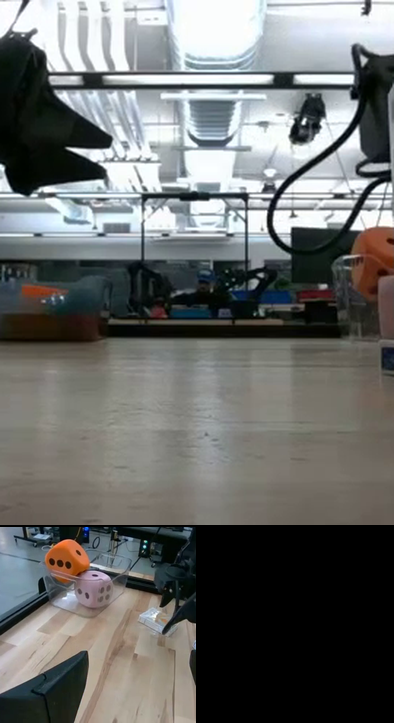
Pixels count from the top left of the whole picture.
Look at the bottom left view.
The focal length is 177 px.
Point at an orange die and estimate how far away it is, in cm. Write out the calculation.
Position in the image: (66, 560)
Opposite edges: (48, 569), (84, 549)
Size in pixels = √((84 - 48)² + (569 - 549)²) = 41 px
True size ≈ 10.5 cm
Distance from the camera = focal length × true size / size in pixels = 177 × 10.5 / 41 = 45.3 cm
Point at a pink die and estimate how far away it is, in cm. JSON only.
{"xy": [94, 588], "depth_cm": 43.4}
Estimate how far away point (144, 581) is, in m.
0.667
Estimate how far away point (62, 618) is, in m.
0.436
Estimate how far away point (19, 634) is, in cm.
37.1
